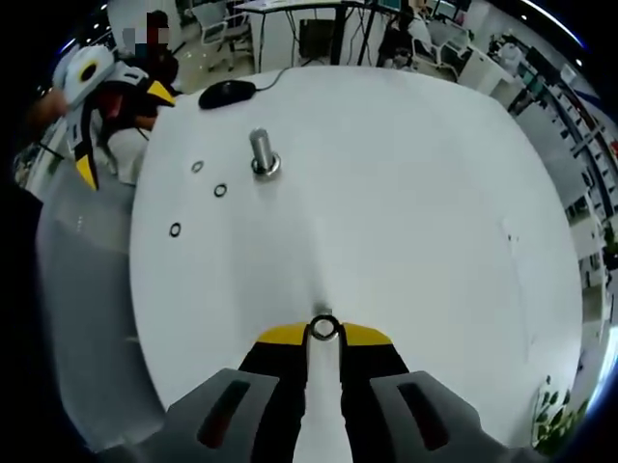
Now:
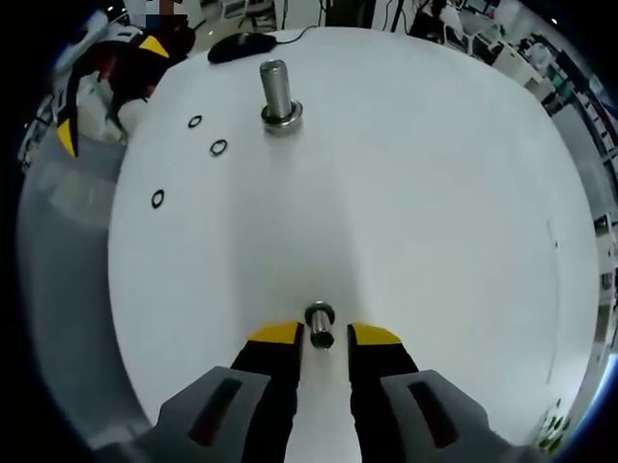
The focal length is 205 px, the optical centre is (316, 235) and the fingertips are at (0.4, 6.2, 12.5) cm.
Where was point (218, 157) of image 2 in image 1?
[220, 198]
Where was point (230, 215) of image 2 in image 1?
[234, 242]
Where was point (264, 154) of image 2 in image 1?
[255, 197]
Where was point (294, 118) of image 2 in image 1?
[276, 167]
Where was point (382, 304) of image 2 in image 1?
[363, 305]
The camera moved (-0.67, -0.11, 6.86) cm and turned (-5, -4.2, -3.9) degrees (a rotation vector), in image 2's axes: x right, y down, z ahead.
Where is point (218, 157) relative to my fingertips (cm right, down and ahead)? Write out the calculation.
Match in image 1: (220, 198)
Lens distortion: too large to triangulate
Depth ≈ 16.1 cm
Right of the camera ≈ -8.9 cm
Down from the camera ≈ -7.1 cm
Offset = (right, down, depth) − fingertips = (-8.9, -7.1, 16.1) − (0.4, 6.2, 12.5) = (-9.3, -13.3, 3.6) cm
Between the fingers? no
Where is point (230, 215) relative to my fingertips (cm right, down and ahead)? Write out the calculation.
Match in image 1: (234, 242)
Lens distortion: small
With the camera's turn undone = (234, 242) rotated by (5, 4.2, 3.9) degrees = (251, 219)
Disparity in x = 251 − 230 = 21 px
Pixels from centre = 251 − 316 = -65 px
Depth = (focal length × move right − pixels from centre × move ahead) ÷ disparity = (205 × (-0.67) − (-65) × 6.86) ÷ 21 = (-137.35 − (-445.9)) ÷ 21 = 308.55 ÷ 21 = 14.7 cm
Right of the camera ≈ -6.6 cm
Down from the camera ≈ -1.5 cm
Offset = (right, down, depth) − fingertips = (-6.6, -1.5, 14.7) − (0.4, 6.2, 12.5) = (-7.0, -7.7, 2.2) cm
Between the fingers? no
